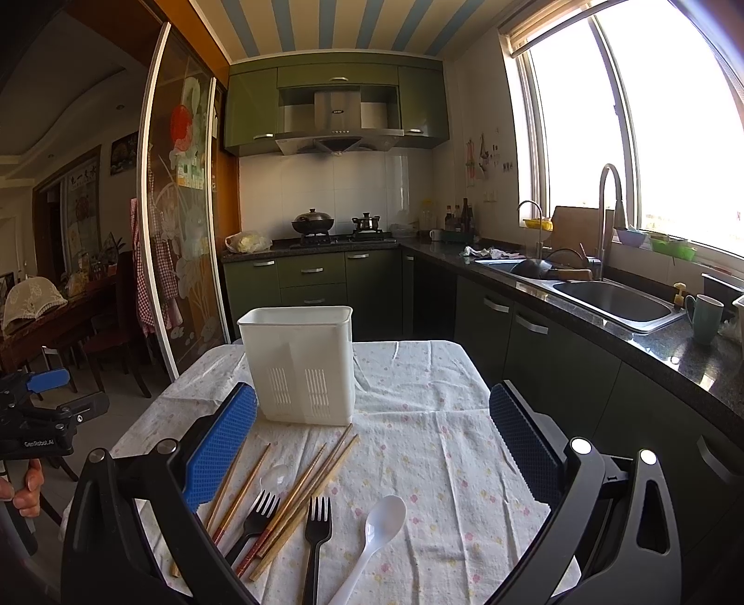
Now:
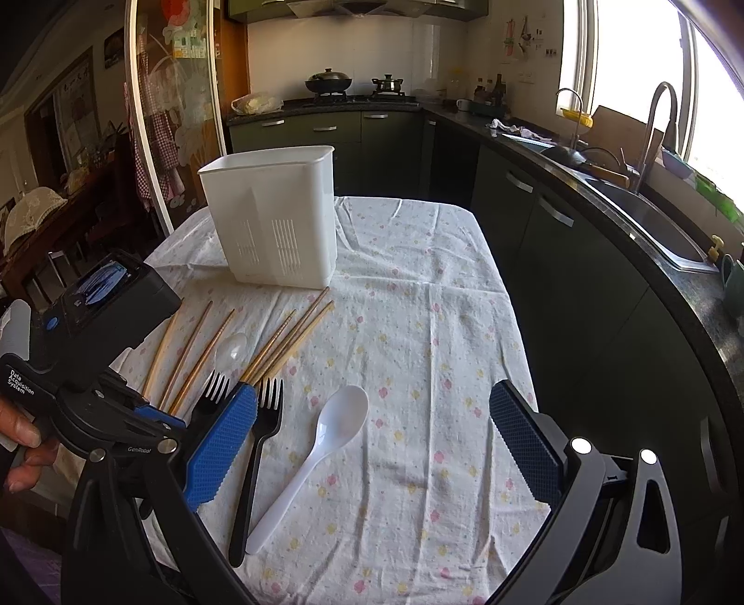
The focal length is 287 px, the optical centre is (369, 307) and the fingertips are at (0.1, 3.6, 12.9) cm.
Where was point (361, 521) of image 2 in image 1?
[416, 594]
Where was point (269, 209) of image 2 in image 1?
[303, 360]
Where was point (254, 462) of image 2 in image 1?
[314, 563]
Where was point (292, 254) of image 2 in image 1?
[322, 398]
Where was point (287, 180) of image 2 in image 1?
[320, 338]
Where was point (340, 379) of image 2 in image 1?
[376, 493]
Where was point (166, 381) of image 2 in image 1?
[213, 502]
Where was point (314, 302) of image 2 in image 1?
[341, 436]
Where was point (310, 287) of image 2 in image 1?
[335, 424]
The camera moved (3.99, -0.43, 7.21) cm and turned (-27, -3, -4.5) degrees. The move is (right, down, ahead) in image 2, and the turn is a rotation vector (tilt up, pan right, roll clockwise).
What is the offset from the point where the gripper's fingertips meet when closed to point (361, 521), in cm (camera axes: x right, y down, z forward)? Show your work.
In image 1: (416, 594)
Lens distortion: too large to triangulate
Depth: about 16.6 cm
Right of the camera: about -0.6 cm
Down from the camera: about 15.6 cm
From the fingertips = (right, down, depth) - fingertips = (-0.6, 15.6, 16.6) - (0.1, 3.6, 12.9) = (-0.7, 12.0, 3.7) cm
Between the fingers? no
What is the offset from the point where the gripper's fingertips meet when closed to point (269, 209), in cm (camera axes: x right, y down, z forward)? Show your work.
In image 1: (303, 360)
Lens distortion: too large to triangulate
Depth: about 26.7 cm
Right of the camera: about -10.2 cm
Down from the camera: about -9.9 cm
From the fingertips = (right, down, depth) - fingertips = (-10.2, -9.9, 26.7) - (0.1, 3.6, 12.9) = (-10.3, -13.5, 13.8) cm
Between the fingers? no
